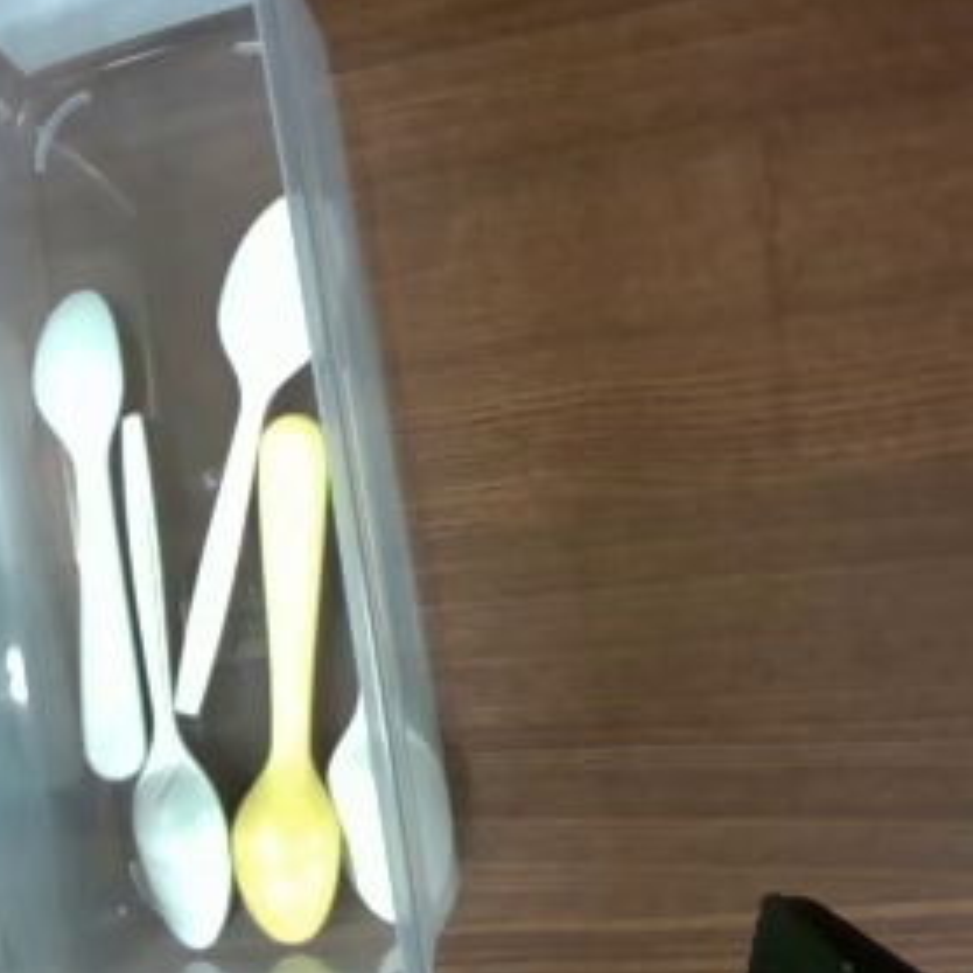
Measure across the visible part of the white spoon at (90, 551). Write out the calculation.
Real size ≈ 15.7 cm
Opposite edges: (74, 296), (104, 774)
Size in the image = √((104 - 74)² + (774 - 296)²) = 479 px
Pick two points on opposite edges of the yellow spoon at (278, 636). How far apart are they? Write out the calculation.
Real size ≈ 15.7 cm
Opposite edges: (270, 425), (291, 943)
Size in the image = √((291 - 270)² + (943 - 425)²) = 518 px
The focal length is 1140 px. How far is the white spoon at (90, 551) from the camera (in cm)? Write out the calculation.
Distance = focal length × real size / size in the image = 1140 × 15.7 / 479 = 37.4 cm
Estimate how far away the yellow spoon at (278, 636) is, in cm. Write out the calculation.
Distance = focal length × real size / size in the image = 1140 × 15.7 / 518 = 34.6 cm
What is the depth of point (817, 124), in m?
0.331
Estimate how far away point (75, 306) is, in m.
0.378
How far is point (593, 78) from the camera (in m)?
0.349
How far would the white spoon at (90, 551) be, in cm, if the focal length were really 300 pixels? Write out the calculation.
Distance = focal length × real size / size in the image = 300 × 15.7 / 479 = 9.8 cm
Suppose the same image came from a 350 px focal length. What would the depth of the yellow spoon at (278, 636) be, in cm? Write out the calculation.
Distance = focal length × real size / size in the image = 350 × 15.7 / 518 = 10.6 cm
